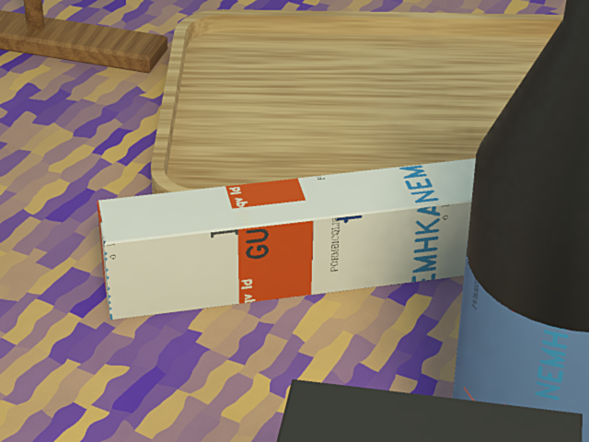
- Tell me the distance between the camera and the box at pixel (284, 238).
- 0.689 m.
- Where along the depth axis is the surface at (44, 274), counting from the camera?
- 0.725 m.
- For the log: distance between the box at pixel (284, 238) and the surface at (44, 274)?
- 0.125 m.
